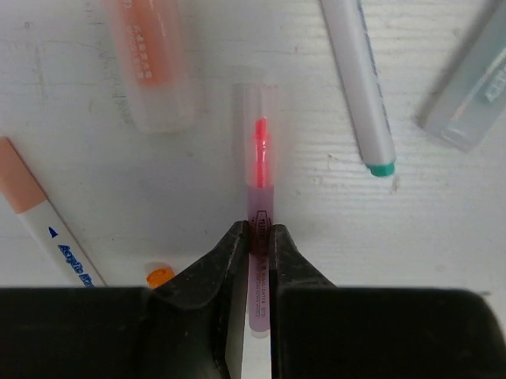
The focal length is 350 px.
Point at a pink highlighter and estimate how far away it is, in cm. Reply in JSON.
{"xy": [256, 168], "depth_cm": 14.3}
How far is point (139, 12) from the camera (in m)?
0.112
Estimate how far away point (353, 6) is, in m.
0.119
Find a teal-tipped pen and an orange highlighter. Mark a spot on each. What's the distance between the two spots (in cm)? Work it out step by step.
Teal-tipped pen: pixel (361, 85), depth ≈ 13.0 cm
Orange highlighter: pixel (149, 54), depth ≈ 11.8 cm
Gap in the image plane ≈ 7.7 cm
Depth gap = 13.0 - 11.8 = 1.2 cm
Distance = √(gap in the image plane² + depth gap²) = √(7.7² + 1.2²) = 7.8 cm
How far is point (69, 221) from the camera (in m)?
0.156
